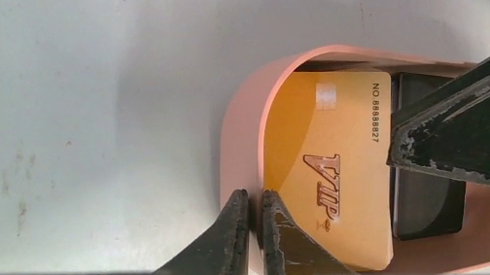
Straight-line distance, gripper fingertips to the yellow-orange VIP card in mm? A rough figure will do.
52mm
